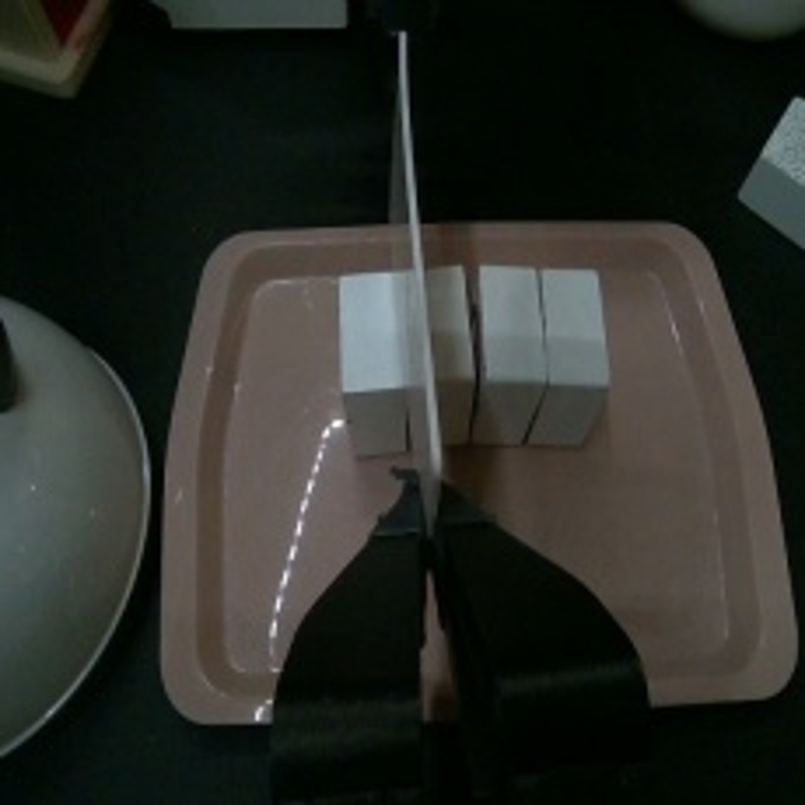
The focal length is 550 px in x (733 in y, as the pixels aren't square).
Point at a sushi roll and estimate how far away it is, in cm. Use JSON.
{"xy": [530, 344], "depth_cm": 17.7}
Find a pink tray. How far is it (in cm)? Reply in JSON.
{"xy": [670, 526], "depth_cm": 20.0}
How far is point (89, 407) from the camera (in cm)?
18.0
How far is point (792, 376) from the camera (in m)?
0.219
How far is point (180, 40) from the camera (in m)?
0.270
